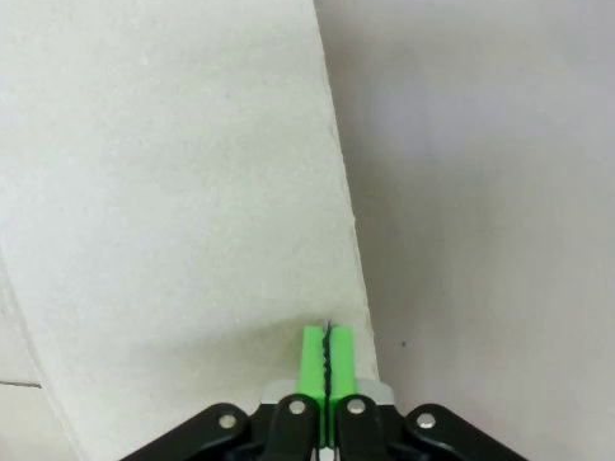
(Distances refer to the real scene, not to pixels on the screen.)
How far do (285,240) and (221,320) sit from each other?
3.3cm

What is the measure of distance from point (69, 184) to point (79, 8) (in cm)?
5.4

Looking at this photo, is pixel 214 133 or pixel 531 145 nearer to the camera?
pixel 214 133

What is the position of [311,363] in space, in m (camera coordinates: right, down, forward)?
(0.001, 0.036, 0.120)

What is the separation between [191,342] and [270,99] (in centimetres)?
7.9

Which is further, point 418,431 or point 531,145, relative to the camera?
point 531,145

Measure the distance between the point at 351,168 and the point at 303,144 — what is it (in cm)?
8.1

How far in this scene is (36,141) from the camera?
11.9 cm

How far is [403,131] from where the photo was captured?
19.9 centimetres

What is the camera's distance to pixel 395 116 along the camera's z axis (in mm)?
198

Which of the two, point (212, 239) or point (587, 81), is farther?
point (587, 81)

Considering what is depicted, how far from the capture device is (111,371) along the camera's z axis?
140 mm

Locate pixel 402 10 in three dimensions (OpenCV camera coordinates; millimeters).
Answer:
(42, -98, 184)

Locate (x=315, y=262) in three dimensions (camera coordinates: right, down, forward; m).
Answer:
(0.003, 0.010, 0.139)

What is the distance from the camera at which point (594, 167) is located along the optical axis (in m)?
0.190

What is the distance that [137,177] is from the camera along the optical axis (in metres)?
0.126

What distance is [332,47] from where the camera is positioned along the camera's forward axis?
193 millimetres

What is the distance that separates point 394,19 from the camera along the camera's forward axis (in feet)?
0.608

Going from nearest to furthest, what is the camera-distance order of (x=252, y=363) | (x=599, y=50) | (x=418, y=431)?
(x=418, y=431)
(x=252, y=363)
(x=599, y=50)

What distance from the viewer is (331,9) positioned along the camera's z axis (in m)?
0.188

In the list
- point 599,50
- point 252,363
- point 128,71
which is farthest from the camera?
point 599,50

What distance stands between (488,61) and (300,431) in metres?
0.173

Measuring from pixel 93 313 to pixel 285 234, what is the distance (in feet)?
0.223
